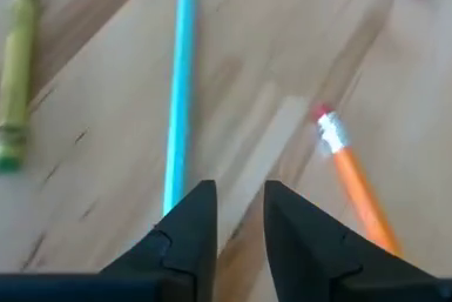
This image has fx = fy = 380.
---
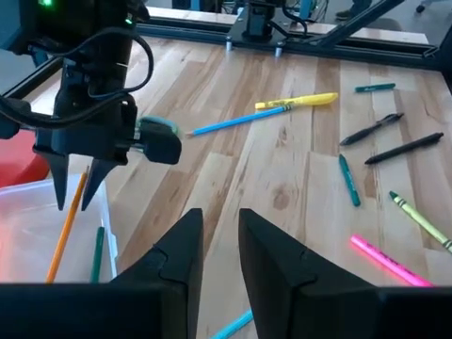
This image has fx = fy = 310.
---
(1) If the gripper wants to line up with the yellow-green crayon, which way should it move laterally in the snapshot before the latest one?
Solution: left
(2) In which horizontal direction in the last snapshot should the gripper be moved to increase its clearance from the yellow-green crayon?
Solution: left
